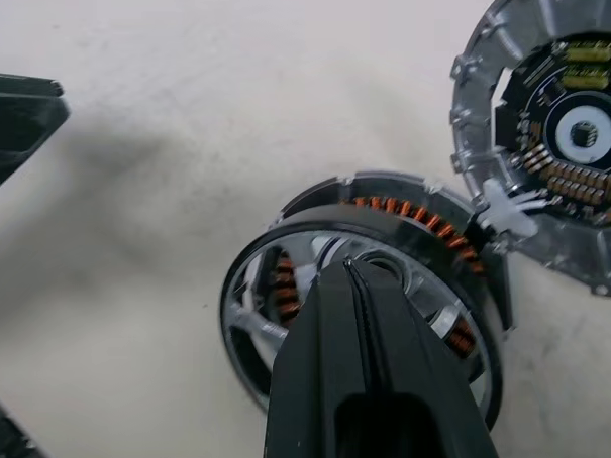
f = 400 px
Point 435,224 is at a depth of one hundred forty-six millimetres.
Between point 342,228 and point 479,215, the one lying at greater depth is point 479,215.
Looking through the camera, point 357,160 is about one hundred ninety-nine millimetres away.
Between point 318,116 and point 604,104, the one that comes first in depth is point 604,104.
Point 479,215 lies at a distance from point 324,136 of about ninety-six millimetres.
